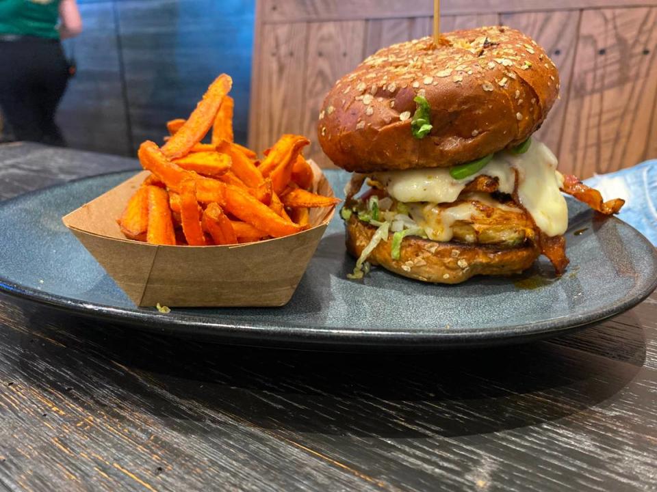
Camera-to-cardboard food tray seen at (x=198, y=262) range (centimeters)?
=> 33.8 cm
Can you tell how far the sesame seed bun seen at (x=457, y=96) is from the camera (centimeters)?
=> 37.2 cm
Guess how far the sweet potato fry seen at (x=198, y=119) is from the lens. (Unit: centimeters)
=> 38.7 cm
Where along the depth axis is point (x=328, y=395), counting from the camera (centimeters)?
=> 32.1 cm
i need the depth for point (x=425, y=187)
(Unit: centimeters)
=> 39.5 cm
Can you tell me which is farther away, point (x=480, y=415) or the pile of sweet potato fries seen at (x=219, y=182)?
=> the pile of sweet potato fries seen at (x=219, y=182)
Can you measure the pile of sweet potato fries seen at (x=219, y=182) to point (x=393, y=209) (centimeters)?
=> 10.6 cm
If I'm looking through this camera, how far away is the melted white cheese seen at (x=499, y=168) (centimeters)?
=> 39.5 cm
